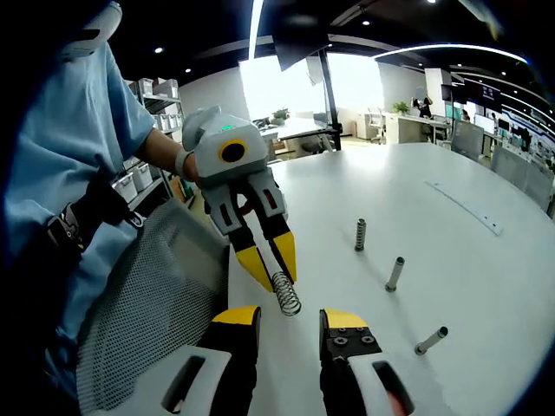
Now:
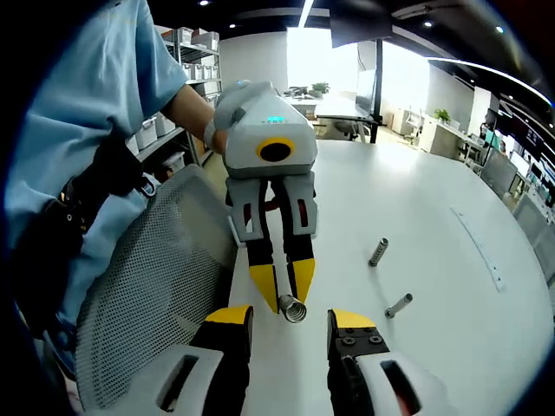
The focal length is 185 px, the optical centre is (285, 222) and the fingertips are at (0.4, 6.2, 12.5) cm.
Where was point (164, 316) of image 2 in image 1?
[165, 338]
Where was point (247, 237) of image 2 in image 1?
[228, 230]
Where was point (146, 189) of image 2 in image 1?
[134, 221]
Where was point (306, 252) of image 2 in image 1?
[283, 230]
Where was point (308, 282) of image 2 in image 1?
[292, 253]
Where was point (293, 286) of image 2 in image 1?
[281, 263]
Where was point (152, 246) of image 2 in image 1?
[146, 273]
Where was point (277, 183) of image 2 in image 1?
[243, 181]
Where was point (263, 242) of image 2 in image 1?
[242, 230]
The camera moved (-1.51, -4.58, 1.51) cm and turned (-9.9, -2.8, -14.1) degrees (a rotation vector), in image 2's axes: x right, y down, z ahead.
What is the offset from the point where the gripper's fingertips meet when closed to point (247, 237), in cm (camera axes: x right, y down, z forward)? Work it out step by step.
Same point in image 1: (228, 230)
Lens distortion: small
With the camera's turn undone = (228, 230) rotated by (9.9, 2.8, 14.1) degrees = (241, 185)
Shift in y = 185 − 237 = -52 px
Pixels from centre = 185 − 222 = -37 px
Depth = (focal length × move down − pixels from centre × move ahead) ÷ shift = (185 × (-4.58) − (-37) × 1.51) ÷ (-52) = (-847.3 − (-55.87)) ÷ (-52) = -791.43 ÷ (-52) = 15.2 cm
Right of the camera = (x − centre x) × depth ÷ focal length = (247 − 285) × 15.2 ÷ 185 = -3.1 cm
Down from the camera = (y − centre y) × depth ÷ focal length = (237 − 222) × 15.2 ÷ 185 = 1.2 cm
From the fingertips = (right, down, depth) − fingertips = (-3.1, 1.2, 15.2) − (0.4, 6.2, 12.5) = (-3.5, -5.0, 2.7) cm
Between the fingers? no
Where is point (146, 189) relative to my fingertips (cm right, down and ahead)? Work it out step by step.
Same point in image 1: (134, 221)
Lens distortion: too large to triangulate
Depth by eye ≈ 20.1 cm
Right of the camera ≈ -19.5 cm
Down from the camera ≈ -4.6 cm
From the fingertips = (right, down, depth) − fingertips = (-19.5, -4.6, 20.1) − (0.4, 6.2, 12.5) = (-19.9, -10.8, 7.6) cm
Between the fingers? no
